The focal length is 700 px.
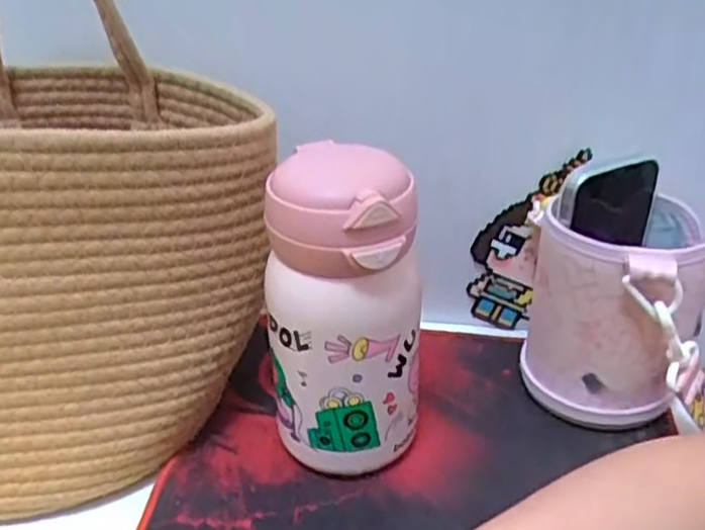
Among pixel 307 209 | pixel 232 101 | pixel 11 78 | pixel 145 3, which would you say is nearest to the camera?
pixel 307 209

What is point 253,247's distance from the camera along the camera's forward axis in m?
0.392

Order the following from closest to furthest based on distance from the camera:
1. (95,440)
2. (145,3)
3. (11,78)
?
(95,440) < (11,78) < (145,3)

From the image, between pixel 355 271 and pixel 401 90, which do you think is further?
pixel 401 90

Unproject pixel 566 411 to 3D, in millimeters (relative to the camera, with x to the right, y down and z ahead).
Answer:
(133, 91, 434)

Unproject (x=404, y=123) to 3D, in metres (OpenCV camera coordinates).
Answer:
(0.037, -0.100, 0.495)

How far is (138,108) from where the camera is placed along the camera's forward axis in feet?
1.497

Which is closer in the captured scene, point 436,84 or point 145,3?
point 436,84

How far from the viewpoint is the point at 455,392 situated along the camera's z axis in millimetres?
466

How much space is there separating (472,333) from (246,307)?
21.1 cm

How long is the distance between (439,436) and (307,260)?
0.161 metres

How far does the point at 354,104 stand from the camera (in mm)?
527

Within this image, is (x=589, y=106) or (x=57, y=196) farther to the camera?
(x=589, y=106)

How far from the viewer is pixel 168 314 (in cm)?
37.2

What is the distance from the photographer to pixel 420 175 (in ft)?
1.872

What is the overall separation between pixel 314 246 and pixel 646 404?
0.770 feet

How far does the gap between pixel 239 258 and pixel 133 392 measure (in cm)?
9.2

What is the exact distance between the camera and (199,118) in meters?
0.445

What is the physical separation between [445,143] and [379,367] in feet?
0.648

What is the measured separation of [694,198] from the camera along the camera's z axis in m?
0.443

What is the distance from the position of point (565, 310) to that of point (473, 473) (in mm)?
110

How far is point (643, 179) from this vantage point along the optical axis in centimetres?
43.4

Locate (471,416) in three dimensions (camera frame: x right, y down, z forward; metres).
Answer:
(0.077, 0.097, 0.451)
